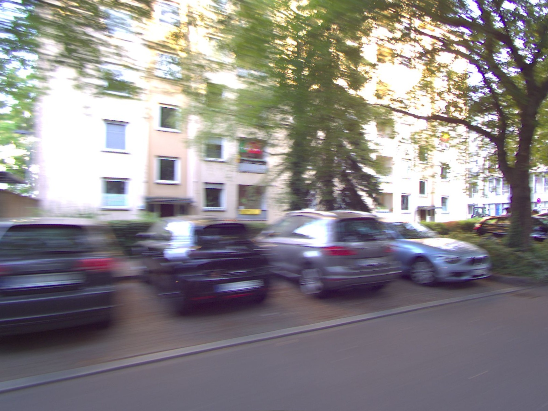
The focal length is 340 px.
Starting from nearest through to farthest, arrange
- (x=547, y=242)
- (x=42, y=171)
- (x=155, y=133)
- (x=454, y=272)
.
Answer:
(x=454, y=272) → (x=547, y=242) → (x=42, y=171) → (x=155, y=133)

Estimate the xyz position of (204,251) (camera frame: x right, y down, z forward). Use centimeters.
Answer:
(-101, 65, 495)

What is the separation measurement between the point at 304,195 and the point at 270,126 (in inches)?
383

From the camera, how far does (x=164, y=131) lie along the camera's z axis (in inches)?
735

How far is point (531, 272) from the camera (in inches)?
302

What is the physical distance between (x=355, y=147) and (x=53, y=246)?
13455mm

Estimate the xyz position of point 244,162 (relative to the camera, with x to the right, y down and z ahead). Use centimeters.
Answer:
(-179, -253, 2065)

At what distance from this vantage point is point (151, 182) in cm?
1829

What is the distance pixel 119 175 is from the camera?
57.0 ft

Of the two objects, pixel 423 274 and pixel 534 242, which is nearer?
pixel 423 274

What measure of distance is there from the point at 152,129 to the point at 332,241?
15.2 metres

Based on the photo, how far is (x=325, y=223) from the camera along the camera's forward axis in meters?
6.18

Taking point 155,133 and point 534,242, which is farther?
point 155,133

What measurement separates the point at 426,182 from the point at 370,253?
26258mm

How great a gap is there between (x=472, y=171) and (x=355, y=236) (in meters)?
12.4

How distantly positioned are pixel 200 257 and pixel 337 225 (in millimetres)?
2521

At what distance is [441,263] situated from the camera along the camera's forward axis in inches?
274

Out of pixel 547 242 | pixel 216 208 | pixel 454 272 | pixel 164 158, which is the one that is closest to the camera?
pixel 454 272

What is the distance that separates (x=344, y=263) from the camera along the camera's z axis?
5.86 meters

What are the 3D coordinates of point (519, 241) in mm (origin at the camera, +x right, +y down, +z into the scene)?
(6626, 947, 8985)

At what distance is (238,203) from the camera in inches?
855

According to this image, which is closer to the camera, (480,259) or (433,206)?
(480,259)

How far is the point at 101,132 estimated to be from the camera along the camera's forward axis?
55.8 feet
